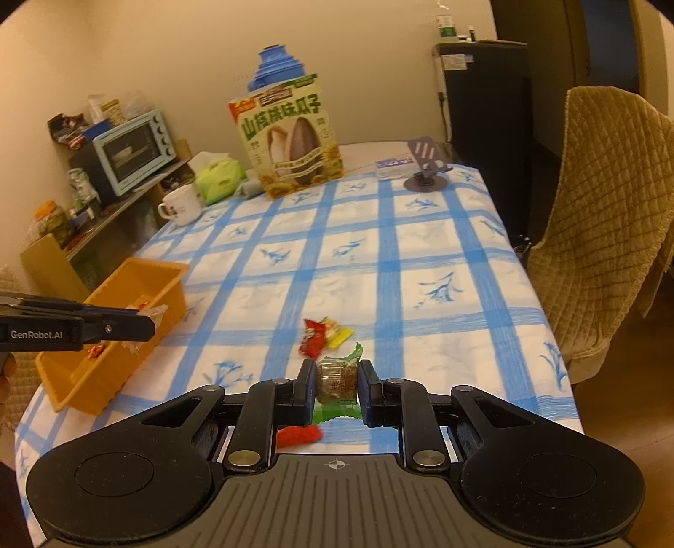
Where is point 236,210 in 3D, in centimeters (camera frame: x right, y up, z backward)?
(-23.4, 18.9, -69.0)

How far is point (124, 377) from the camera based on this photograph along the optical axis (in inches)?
13.22

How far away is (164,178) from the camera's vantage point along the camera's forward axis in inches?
49.28

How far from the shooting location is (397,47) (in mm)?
931

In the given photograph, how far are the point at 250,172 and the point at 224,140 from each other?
67.0 cm

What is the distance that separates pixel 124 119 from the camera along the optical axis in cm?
102.9

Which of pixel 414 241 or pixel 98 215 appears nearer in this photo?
pixel 414 241

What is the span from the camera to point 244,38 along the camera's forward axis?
0.97 m

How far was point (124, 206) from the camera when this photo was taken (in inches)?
39.33

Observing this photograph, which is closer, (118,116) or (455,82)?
(455,82)

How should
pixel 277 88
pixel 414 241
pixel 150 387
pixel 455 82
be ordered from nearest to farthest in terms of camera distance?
1. pixel 150 387
2. pixel 414 241
3. pixel 277 88
4. pixel 455 82

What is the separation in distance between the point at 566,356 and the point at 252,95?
34.91 inches

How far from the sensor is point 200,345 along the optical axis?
368mm

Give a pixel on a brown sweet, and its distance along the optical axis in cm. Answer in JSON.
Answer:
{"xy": [337, 377], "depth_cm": 12.6}

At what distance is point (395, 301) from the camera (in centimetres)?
35.4

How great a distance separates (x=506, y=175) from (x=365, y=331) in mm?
890

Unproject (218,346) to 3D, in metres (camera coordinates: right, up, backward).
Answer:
(-0.144, -0.067, -0.359)

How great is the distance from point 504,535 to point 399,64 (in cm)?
134.1
